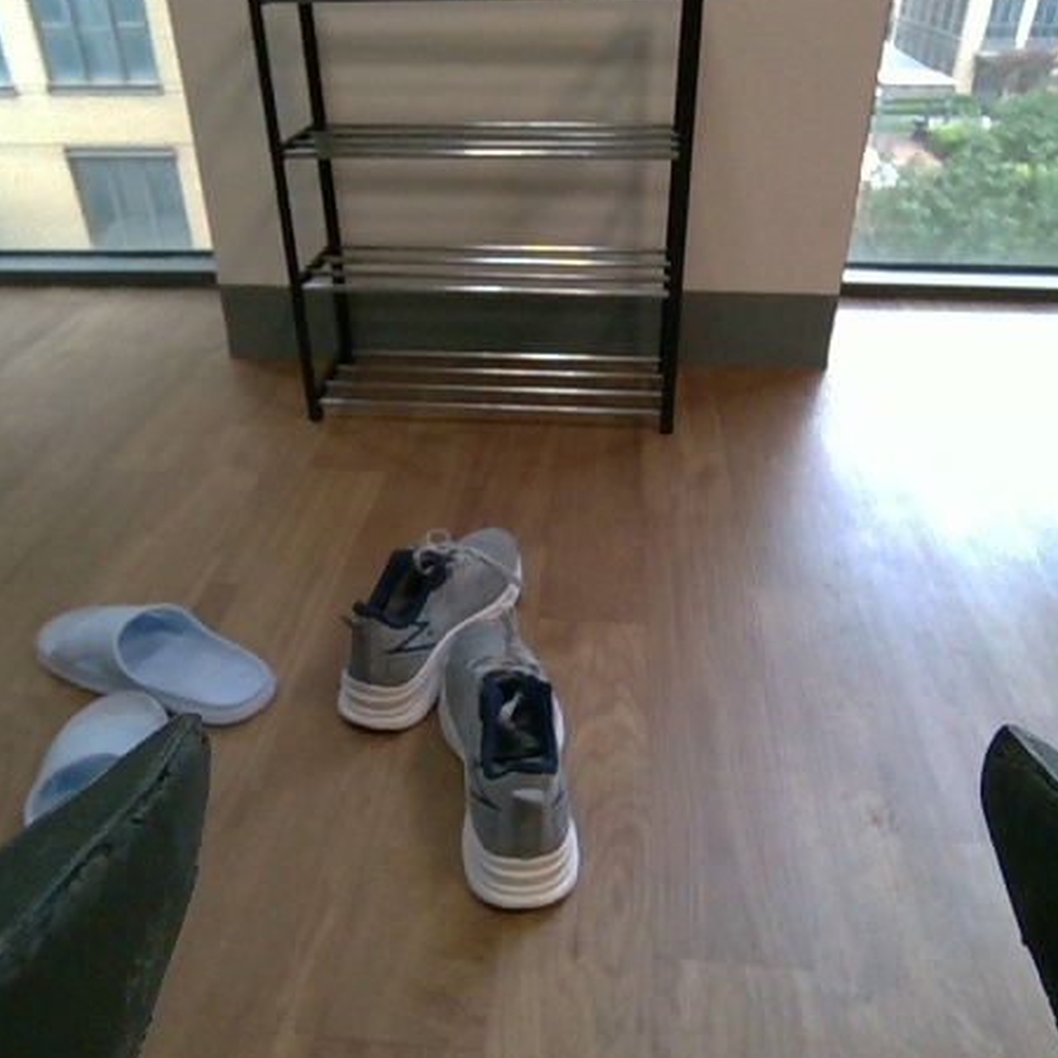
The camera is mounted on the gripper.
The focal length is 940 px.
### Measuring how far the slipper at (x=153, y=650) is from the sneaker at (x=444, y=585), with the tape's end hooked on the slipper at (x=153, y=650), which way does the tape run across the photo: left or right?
right

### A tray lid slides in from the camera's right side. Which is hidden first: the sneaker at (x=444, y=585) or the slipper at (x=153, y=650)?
the sneaker

